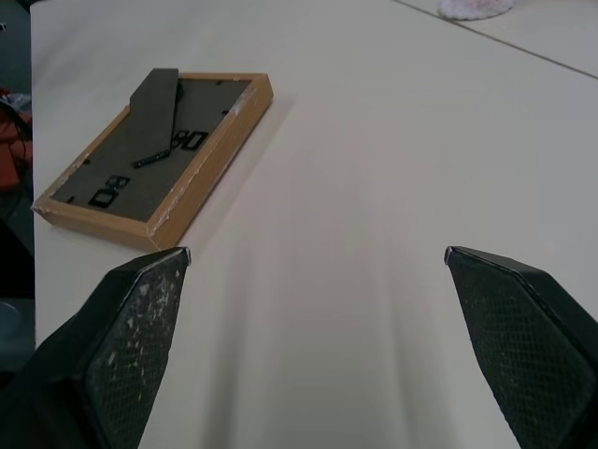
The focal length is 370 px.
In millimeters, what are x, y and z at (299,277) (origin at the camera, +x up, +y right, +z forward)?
(-27, 2, 189)

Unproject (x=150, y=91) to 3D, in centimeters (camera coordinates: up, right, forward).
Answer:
(10.8, -11.7, 29.9)

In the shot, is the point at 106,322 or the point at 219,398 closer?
the point at 106,322

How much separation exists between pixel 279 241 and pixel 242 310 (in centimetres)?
4.3

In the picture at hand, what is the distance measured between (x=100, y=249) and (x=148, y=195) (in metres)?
0.053

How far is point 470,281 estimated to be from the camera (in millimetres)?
91

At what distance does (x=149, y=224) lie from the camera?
0.211 m

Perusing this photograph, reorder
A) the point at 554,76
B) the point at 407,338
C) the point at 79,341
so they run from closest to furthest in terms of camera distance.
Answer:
the point at 79,341 < the point at 407,338 < the point at 554,76

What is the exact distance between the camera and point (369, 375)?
0.496ft

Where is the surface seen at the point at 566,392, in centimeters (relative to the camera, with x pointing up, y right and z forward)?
(-2.7, 4.4, 5.9)

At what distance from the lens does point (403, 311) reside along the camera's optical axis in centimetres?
16.3

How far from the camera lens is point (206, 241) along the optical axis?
0.221 meters

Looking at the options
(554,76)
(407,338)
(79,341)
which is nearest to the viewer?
(79,341)

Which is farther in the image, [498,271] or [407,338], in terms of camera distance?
[407,338]

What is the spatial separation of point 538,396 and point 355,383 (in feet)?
0.310

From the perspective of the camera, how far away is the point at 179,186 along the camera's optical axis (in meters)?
0.225

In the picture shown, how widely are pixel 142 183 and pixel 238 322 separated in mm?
114

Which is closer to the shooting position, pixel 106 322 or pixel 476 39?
pixel 106 322

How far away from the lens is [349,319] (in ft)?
0.551

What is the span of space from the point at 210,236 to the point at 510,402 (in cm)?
17.9

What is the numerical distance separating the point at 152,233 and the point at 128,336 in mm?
151

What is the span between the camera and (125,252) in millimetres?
233

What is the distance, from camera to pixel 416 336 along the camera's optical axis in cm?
15.5
